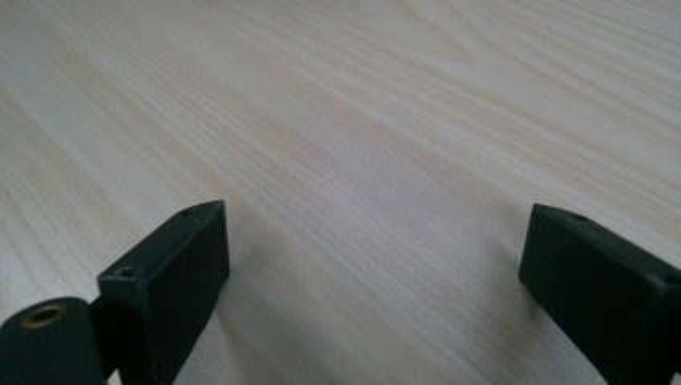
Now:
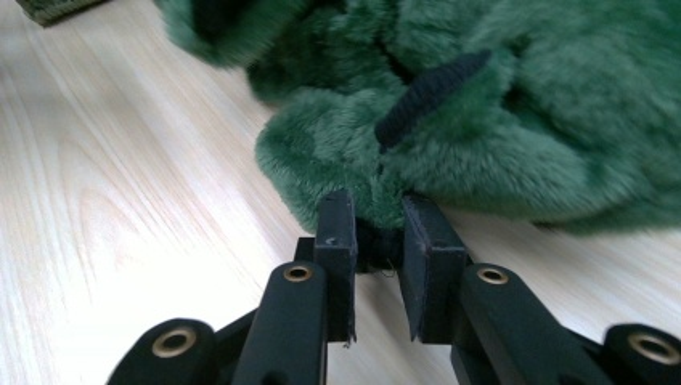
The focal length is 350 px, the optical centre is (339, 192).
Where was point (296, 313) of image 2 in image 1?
on the gripper
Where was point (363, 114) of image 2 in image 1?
out of view
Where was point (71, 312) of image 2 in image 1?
out of view
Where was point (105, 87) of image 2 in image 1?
out of view
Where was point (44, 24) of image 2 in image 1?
out of view
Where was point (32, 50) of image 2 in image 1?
out of view
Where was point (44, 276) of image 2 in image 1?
out of view
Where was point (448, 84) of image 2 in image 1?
out of view
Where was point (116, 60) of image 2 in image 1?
out of view
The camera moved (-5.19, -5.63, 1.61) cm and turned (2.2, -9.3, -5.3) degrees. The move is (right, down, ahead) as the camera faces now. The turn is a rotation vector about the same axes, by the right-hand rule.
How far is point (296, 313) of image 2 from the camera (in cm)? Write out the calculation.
Same point in image 1: it moves with the camera, so can't triangulate
Depth by eye ≈ 5.8 cm
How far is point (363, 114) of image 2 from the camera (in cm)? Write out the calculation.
Same point in image 1: out of view, so can't triangulate
Depth by eye ≈ 10.6 cm
